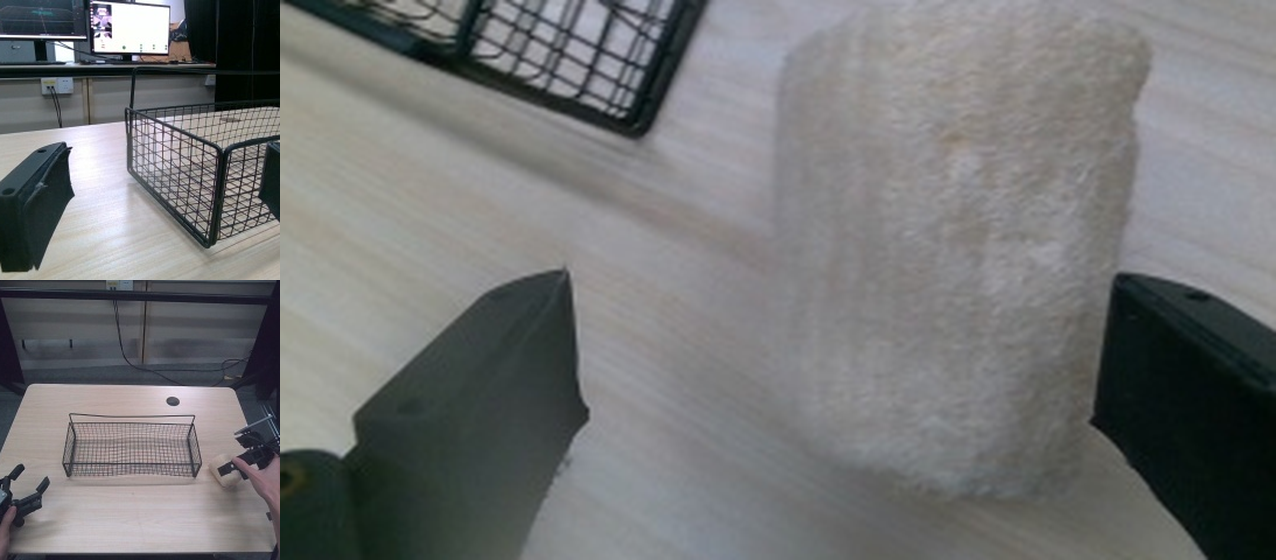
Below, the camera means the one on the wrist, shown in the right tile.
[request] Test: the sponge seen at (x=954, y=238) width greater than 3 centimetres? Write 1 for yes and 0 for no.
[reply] 1
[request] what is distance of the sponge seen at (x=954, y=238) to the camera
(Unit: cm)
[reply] 10.9
